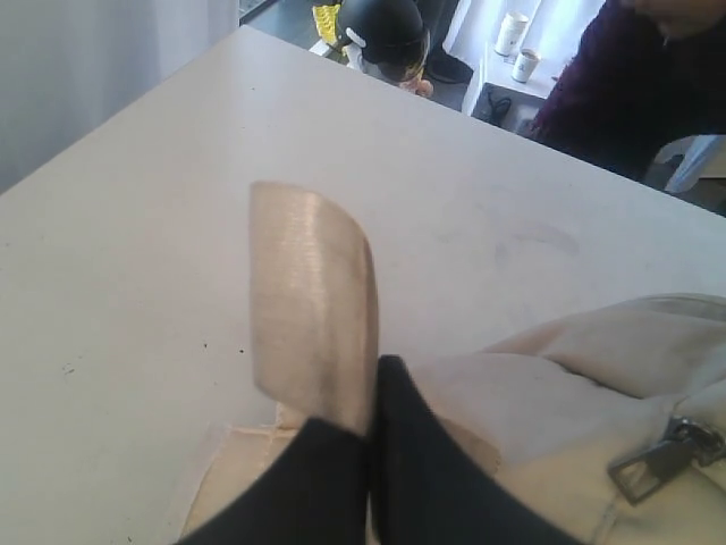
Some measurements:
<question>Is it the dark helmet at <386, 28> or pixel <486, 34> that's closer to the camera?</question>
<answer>dark helmet at <386, 28></answer>
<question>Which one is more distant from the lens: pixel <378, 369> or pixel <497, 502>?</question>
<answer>pixel <378, 369></answer>
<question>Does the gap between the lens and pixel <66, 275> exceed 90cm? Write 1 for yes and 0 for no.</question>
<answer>0</answer>
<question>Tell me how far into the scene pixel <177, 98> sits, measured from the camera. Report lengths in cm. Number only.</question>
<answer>57.8</answer>
